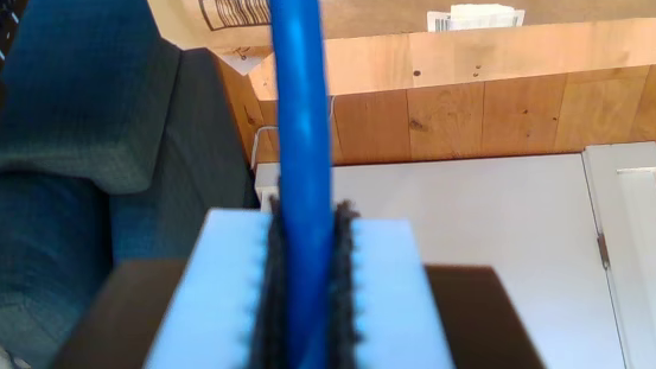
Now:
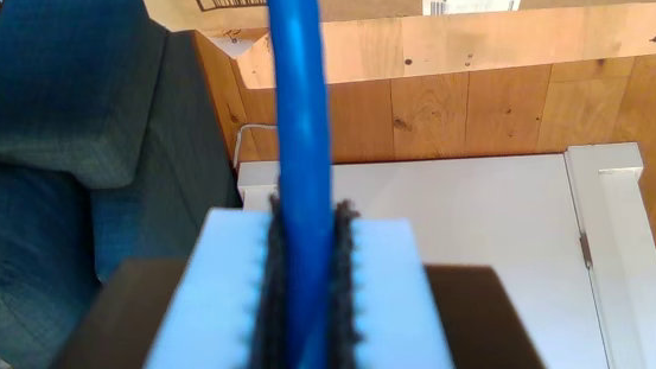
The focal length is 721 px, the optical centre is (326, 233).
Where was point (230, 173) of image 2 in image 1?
[248, 175]
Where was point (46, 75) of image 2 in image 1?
[65, 83]
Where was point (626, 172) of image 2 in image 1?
[645, 172]
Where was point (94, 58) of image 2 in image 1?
[111, 66]
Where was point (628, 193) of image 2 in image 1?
[646, 193]
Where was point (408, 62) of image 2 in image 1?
[417, 73]
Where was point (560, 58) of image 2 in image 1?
[568, 69]
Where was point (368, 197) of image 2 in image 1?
[383, 197]
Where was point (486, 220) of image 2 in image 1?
[503, 220]
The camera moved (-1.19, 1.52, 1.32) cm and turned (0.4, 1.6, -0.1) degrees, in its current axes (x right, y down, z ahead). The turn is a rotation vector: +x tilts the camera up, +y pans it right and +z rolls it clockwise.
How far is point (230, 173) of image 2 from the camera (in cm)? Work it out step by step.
Match in image 1: (248, 175)
Lens distortion: small
Corrected for the turn = (248, 175) rotated by (-0.4, -1.6, 0.1) degrees = (228, 180)
Disparity in y = 180 - 173 = 7 px, too small to triangulate
Depth: about 207.2 cm
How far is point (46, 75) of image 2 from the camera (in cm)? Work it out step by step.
Match in image 1: (65, 83)
Lens distortion: small
Corrected for the turn = (65, 83) rotated by (-0.4, -1.6, 0.1) degrees = (43, 86)
Disparity in y = 86 - 75 = 11 px
Pixels from centre = 86 - 233 = -147 px
Depth = (focal length * move down - pixels from centre * move ahead) / disparity = (721 * 1.52 - (-147) * 1.32) / 11 = (1095.92 - (-194.04)) / 11 = 1289.96 / 11 = 117.3 cm
